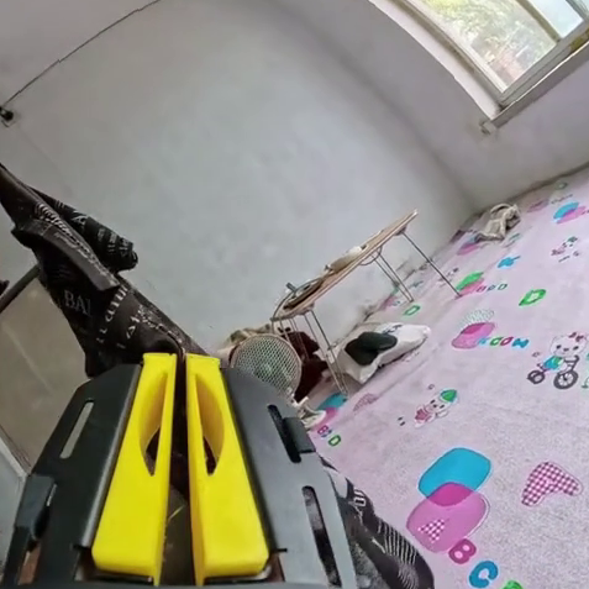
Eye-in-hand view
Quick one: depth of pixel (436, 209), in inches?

about 123.2in

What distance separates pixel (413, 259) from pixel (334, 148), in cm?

about 109.1cm

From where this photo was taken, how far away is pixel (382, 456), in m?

about 1.156m

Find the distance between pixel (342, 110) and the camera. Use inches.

about 116.0in

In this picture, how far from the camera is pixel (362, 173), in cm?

about 293.4cm

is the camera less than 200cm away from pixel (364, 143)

no

